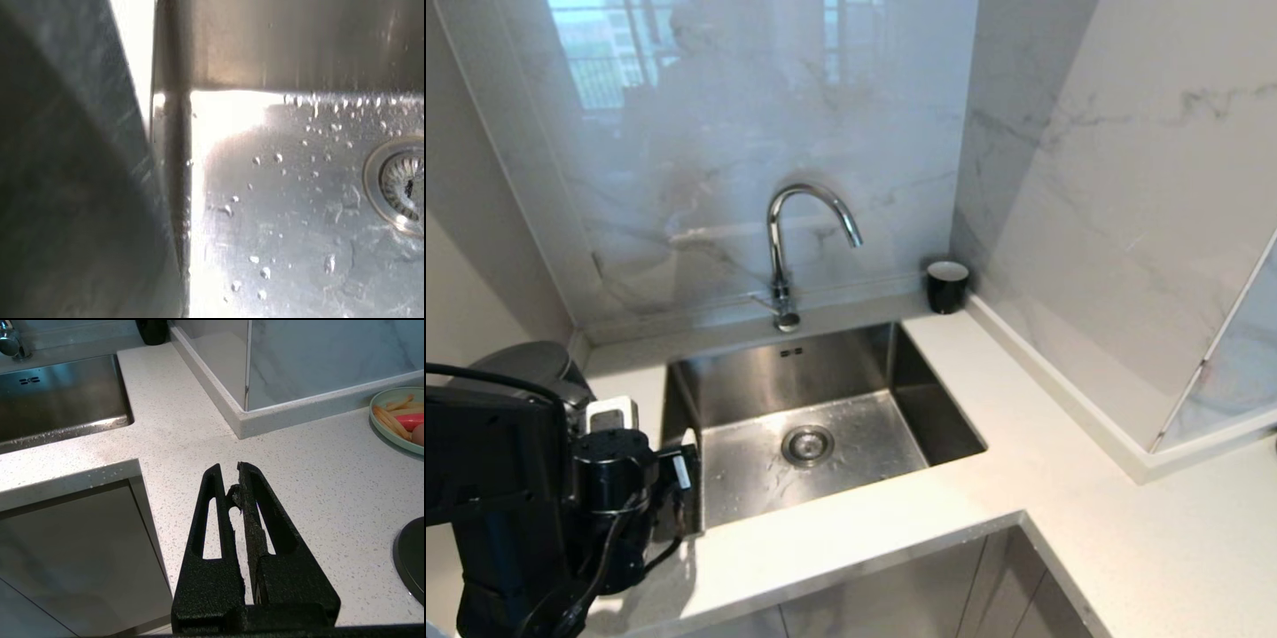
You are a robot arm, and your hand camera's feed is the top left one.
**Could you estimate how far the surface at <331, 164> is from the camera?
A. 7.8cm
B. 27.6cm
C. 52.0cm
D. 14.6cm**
C

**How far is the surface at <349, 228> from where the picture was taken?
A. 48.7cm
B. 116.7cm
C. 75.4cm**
A

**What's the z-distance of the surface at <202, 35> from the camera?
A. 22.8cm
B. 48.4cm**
B

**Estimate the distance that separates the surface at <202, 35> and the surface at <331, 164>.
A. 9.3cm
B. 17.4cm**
B

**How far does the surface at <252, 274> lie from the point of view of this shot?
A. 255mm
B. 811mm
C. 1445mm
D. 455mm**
D

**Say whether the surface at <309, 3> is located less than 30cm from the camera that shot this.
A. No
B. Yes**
A

